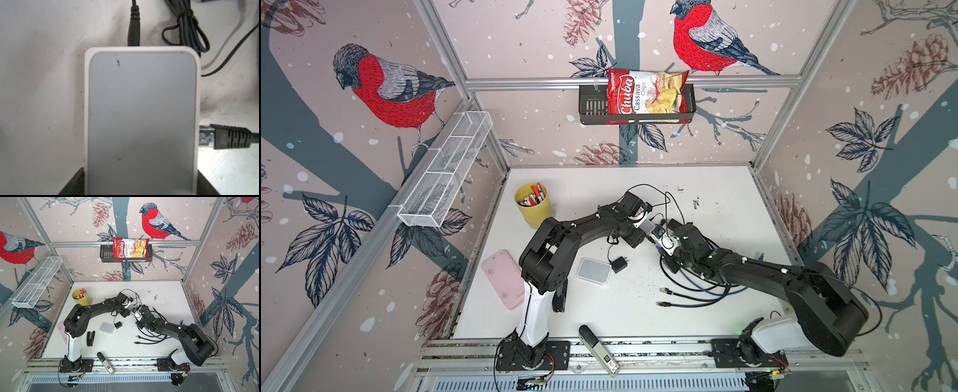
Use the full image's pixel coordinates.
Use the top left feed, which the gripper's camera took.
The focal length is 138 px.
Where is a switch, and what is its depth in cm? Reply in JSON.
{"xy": [141, 123], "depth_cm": 8.2}
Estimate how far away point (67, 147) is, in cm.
11.5
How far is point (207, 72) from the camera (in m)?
0.115
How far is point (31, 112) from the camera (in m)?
0.116
